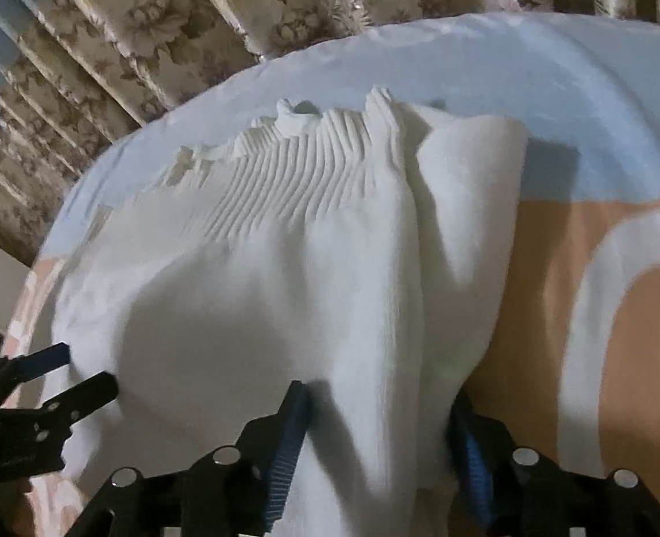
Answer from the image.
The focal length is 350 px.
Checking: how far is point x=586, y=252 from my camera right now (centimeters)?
About 11.0 centimeters
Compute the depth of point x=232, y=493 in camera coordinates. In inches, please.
About 2.6 inches
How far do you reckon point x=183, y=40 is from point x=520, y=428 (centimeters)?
About 76.8 centimeters
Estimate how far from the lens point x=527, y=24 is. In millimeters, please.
About 199 millimeters
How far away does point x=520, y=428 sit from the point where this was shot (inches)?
About 3.7 inches
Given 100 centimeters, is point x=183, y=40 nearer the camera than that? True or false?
True
